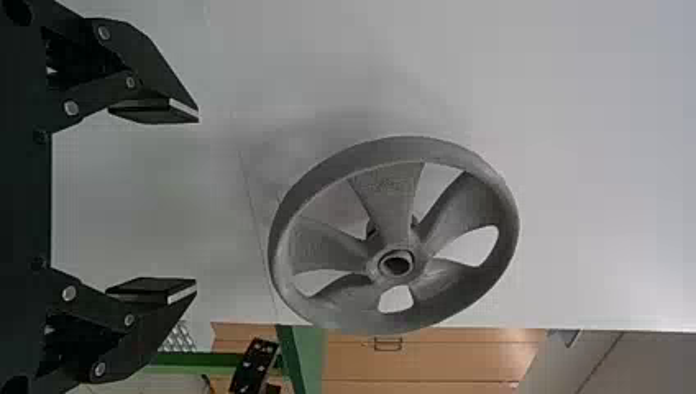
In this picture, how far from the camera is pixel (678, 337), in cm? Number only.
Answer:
164.0
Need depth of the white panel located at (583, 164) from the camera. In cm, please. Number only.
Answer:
44.1
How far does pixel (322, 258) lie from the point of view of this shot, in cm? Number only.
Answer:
41.2
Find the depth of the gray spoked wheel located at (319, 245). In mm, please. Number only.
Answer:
405
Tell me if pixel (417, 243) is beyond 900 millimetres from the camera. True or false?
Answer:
False.
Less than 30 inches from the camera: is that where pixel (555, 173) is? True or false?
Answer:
True.
